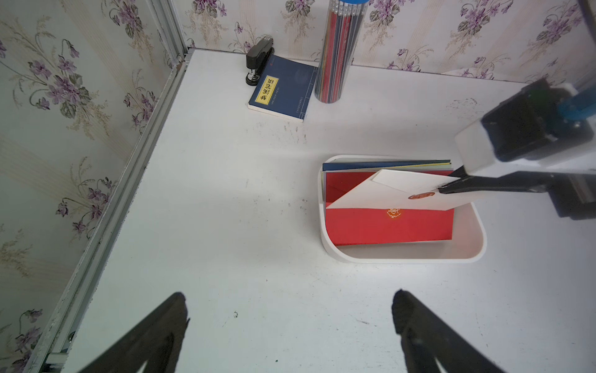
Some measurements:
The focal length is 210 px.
Give me the range from the camera to the black stapler at x=257, y=57. Tell me briefly.
About 0.473 m.
Give me the range from the camera to pixel x=105, y=328. Tell me briefly.
About 0.272 m.
Give me the range from the camera to the desk at x=242, y=209. Tell me briefly.
About 0.361 m.
Give me the range from the camera to the pencil tube at x=335, y=57. Tell me briefly.
About 0.403 m.
Give me the range from the camera to the navy booklet at x=283, y=90. Tell me briefly.
About 0.495 m.
Give me the range from the camera to the white envelope at x=387, y=194. Tell me briefly.
About 0.262 m.
How far away from the viewer does the red envelope at x=387, y=229 sit? Tell me briefly.
0.326 m.
Is the distance from the camera to pixel x=464, y=294 smaller than the distance from the camera to pixel x=465, y=49? Reply YES or NO.
YES.
